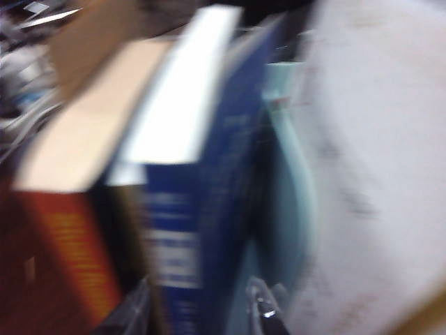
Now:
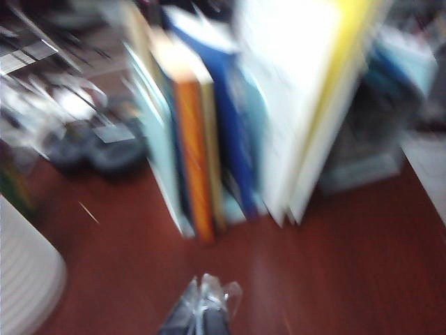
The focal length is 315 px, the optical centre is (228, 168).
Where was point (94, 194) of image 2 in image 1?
[40, 248]
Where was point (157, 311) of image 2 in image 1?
out of view
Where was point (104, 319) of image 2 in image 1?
out of view
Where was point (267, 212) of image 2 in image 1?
out of view
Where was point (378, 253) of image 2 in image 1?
out of view
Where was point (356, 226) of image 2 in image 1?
out of view
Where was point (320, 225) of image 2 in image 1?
out of view
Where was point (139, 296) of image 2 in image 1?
out of view
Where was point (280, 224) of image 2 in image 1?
out of view
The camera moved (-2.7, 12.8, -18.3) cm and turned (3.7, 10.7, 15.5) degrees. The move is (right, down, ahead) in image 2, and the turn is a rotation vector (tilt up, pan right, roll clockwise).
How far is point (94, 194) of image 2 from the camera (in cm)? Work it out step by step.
In image 1: (40, 248)
Lens distortion: small
Without the rotation = (40, 248) rotated by (-3.7, -10.7, -15.5) degrees = (-19, 347)
Parallax in y = 347 - 194 = 153 px
Pixels from centre = 347 - 168 = 179 px
Depth = (focal length * move down - pixels from centre * move ahead) / parallax = (315 * 12.8 - 179 * (-18.3)) / 153 = (4032 - (-3275.7)) / 153 = 7307.7 / 153 = 47.8 cm
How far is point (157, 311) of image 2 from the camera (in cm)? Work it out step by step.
In image 1: out of view, so can't triangulate
Depth by eye: about 31.6 cm
